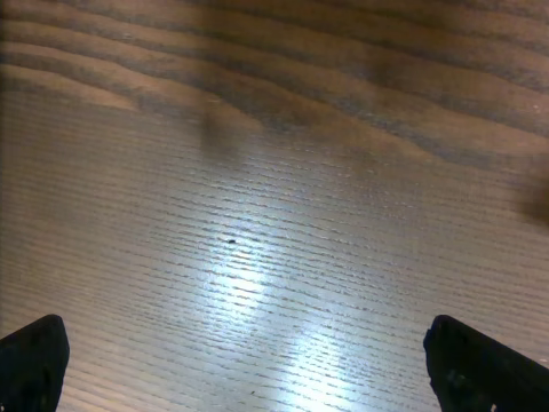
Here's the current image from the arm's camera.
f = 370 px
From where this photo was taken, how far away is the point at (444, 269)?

About 17.8 centimetres

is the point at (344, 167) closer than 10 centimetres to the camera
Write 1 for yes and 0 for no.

0

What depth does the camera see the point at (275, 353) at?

About 19.4 centimetres

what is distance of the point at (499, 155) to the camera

About 16.5 centimetres

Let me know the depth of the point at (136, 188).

About 17.8 centimetres

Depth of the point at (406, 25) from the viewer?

About 15.5 centimetres

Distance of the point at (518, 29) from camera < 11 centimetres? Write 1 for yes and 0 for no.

0

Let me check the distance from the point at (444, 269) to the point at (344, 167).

About 6.7 centimetres

